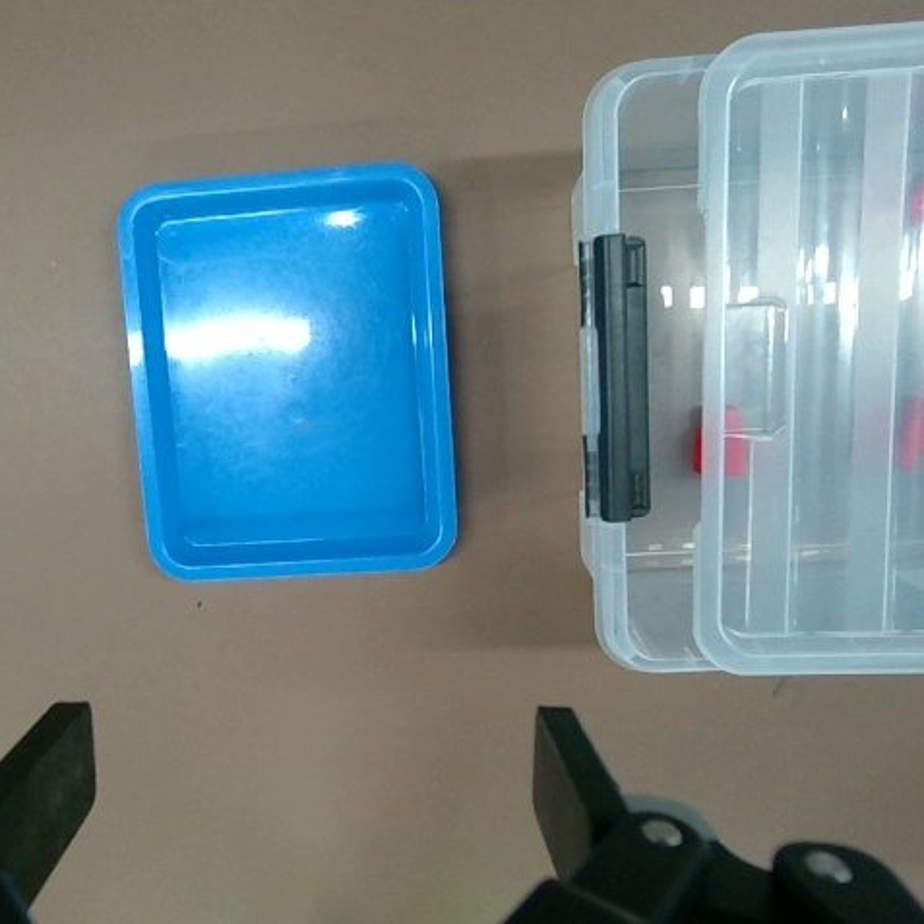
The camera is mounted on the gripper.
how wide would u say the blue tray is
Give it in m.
0.266m
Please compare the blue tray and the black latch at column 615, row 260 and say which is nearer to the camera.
The black latch
